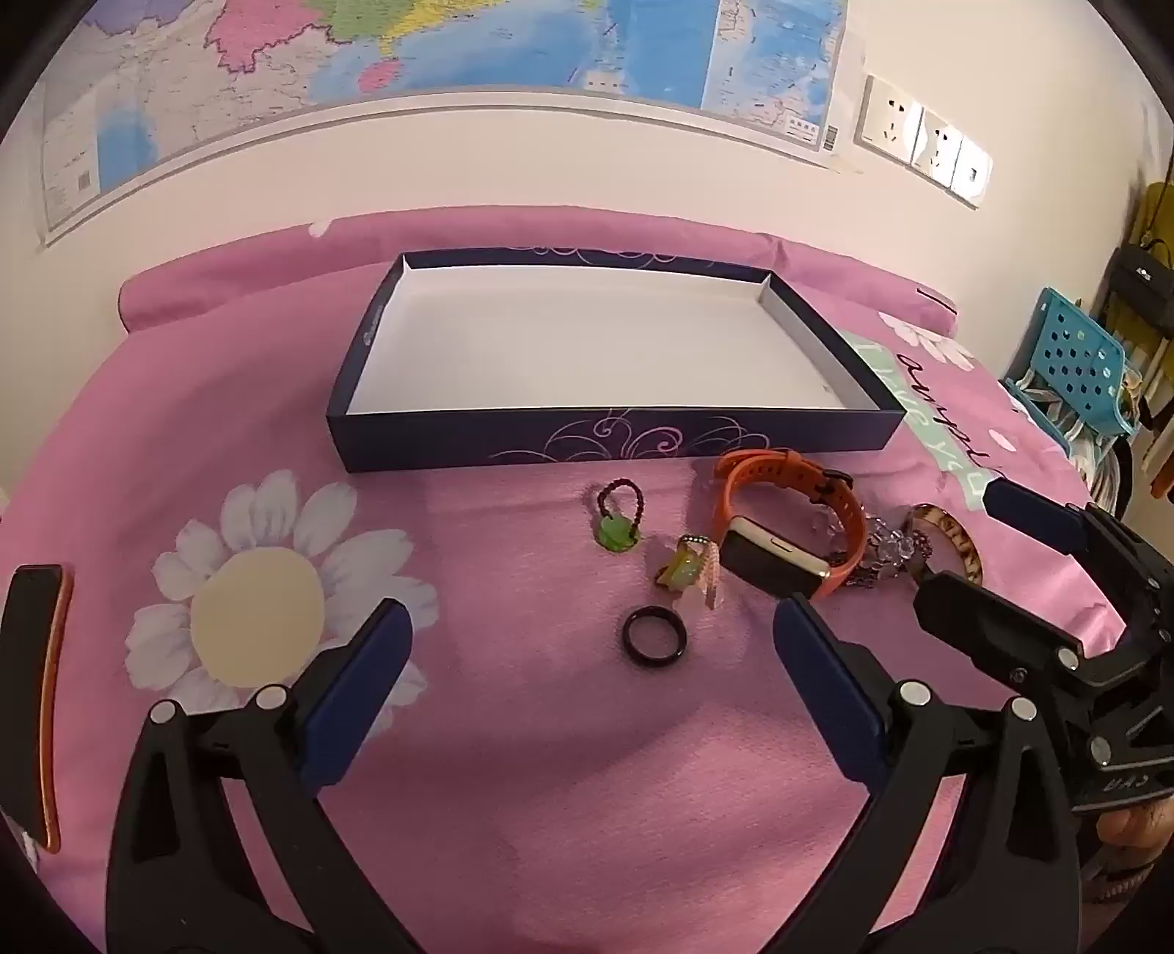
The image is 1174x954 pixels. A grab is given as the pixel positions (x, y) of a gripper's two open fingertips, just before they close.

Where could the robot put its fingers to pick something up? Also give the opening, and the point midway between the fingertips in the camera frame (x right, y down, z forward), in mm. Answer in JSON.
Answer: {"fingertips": [[644, 581], [732, 580]], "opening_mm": 33, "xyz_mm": [34, 38, 154]}

